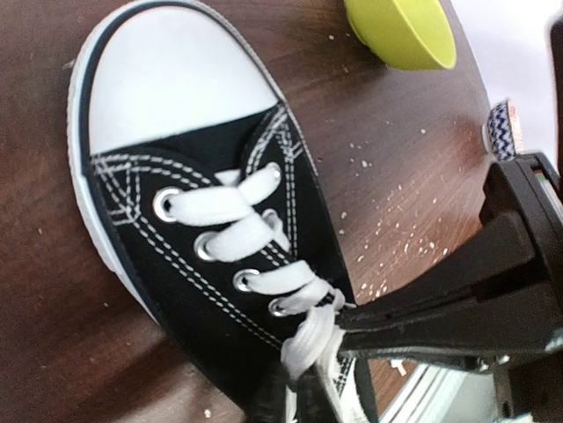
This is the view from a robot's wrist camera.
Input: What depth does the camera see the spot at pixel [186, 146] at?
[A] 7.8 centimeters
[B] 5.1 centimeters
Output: [A] 7.8 centimeters
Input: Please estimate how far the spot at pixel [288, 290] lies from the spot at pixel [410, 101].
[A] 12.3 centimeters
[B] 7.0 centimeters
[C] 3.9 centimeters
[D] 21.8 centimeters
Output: [D] 21.8 centimeters
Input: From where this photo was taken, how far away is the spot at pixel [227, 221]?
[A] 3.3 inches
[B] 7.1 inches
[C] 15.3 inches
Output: [A] 3.3 inches
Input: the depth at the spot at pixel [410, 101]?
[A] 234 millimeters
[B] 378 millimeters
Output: [A] 234 millimeters
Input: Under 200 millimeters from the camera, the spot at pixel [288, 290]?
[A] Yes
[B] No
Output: [A] Yes
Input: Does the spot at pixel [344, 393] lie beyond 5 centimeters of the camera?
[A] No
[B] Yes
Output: [B] Yes
